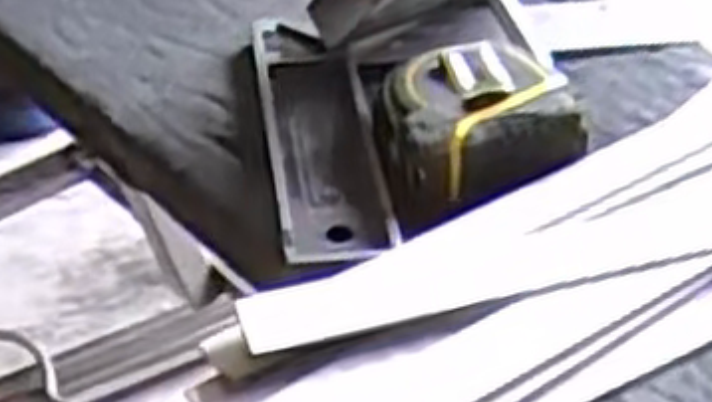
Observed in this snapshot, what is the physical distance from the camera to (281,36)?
0.64 m

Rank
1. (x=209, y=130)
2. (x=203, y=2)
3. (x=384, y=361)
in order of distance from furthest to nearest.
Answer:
(x=203, y=2)
(x=209, y=130)
(x=384, y=361)

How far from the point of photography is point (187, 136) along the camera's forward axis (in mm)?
612

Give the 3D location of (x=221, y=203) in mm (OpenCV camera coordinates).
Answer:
(-56, 1, 565)

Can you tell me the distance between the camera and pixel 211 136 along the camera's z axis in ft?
2.00

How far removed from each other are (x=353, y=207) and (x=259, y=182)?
43 mm

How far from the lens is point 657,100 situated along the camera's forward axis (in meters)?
0.61

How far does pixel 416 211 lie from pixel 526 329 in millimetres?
70

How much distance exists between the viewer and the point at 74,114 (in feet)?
2.13

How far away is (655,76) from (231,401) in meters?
0.27

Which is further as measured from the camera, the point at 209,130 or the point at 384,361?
the point at 209,130

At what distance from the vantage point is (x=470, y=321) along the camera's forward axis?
48.4cm

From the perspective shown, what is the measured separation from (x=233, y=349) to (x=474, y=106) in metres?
0.15

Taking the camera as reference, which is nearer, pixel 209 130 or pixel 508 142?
pixel 508 142

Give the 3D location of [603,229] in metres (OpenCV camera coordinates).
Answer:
(0.097, 0.011, 0.535)

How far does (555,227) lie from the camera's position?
0.53 meters

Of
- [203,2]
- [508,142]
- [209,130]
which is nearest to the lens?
[508,142]

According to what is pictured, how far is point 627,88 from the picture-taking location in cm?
62.4

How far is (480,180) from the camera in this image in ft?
1.78

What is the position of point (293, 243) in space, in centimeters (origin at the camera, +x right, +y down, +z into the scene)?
(-2.4, 1.6, 52.6)

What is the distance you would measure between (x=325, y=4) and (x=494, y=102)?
0.359ft

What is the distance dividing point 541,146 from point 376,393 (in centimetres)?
12.9
